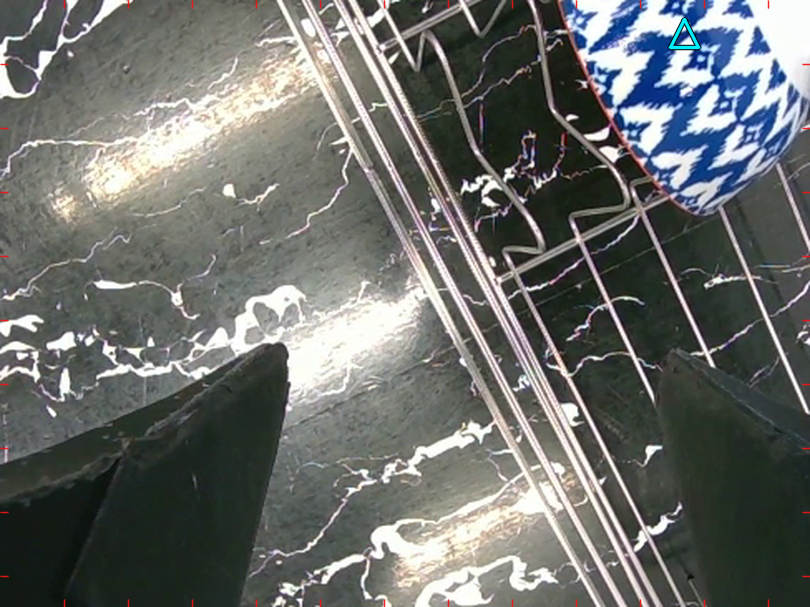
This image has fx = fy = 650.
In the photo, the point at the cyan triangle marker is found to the right of the gripper.
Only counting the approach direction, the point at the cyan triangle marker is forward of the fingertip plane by 3.2 inches.
